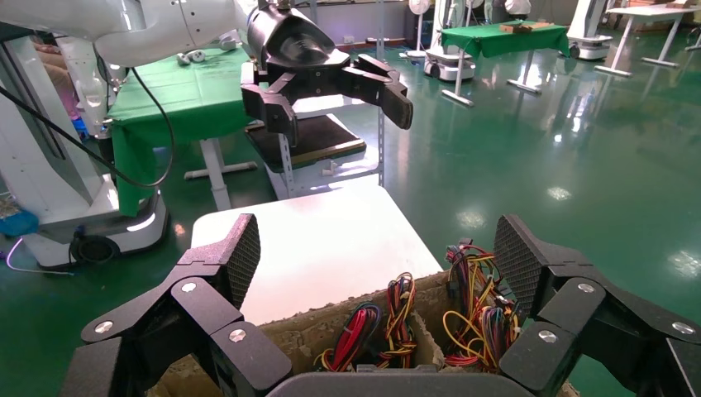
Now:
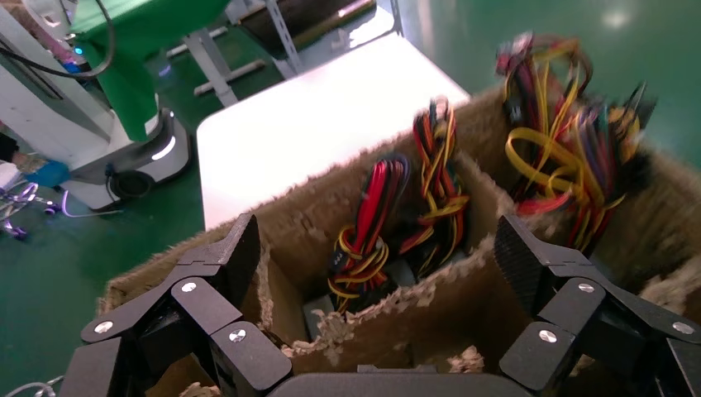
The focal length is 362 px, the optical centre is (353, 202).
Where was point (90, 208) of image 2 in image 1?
[39, 264]
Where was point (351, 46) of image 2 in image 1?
[339, 176]
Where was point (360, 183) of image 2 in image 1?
[344, 318]
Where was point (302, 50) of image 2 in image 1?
[296, 169]
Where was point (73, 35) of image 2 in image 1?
[110, 120]
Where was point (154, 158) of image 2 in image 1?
[128, 229]
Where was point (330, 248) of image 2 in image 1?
[310, 362]
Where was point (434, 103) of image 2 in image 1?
[403, 277]
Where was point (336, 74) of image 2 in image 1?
[325, 205]
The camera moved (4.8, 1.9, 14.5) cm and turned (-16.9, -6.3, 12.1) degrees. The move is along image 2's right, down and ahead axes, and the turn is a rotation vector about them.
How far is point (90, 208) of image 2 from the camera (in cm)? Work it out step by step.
Same point in image 1: (39, 264)
Lens distortion: small
Without the rotation = (39, 264) rotated by (16.9, 6.3, -12.1) degrees = (117, 210)
Parallax in x = 117 - 90 = 27 px
Pixels from centre = 117 - 353 = -236 px
Depth = (focal length · move right - pixels from centre · move ahead) / parallax = (362 · 4.8 - (-236) · 14.5) / 27 = (1737.6 - (-3422)) / 27 = 5159.6 / 27 = 191.1 cm
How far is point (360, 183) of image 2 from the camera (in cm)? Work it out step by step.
Same point in image 1: (344, 318)
Lens distortion: small
Without the rotation = (344, 318) rotated by (16.9, 6.3, -12.1) degrees = (396, 204)
Parallax in x = 396 - 360 = 36 px
Pixels from centre = 396 - 353 = 43 px
Depth = (focal length · move right - pixels from centre · move ahead) / parallax = (362 · 4.8 - 43 · 14.5) / 36 = (1737.6 - 623.5) / 36 = 1114.1 / 36 = 30.9 cm
